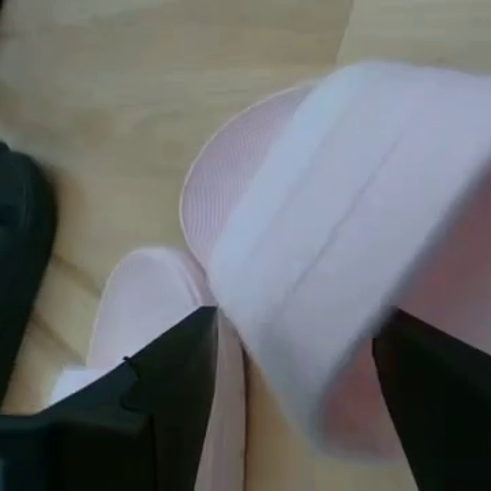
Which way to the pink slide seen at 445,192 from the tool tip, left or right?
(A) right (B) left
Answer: A
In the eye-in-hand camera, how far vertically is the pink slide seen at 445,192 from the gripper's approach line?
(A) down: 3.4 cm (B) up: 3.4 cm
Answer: B
